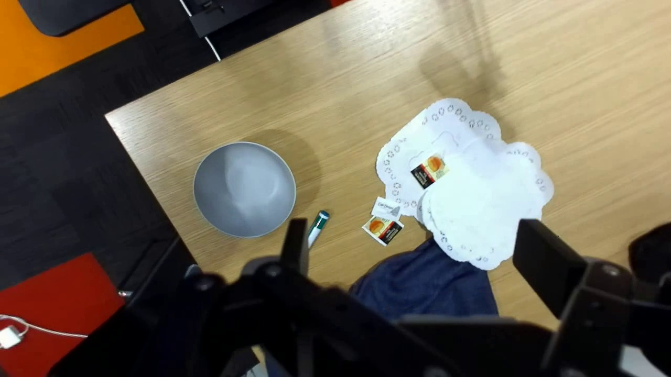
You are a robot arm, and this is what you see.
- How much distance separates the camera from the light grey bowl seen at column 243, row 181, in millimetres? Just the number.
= 699
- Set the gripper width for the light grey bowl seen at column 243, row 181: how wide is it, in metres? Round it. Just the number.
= 0.17
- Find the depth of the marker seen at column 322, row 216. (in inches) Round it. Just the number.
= 28
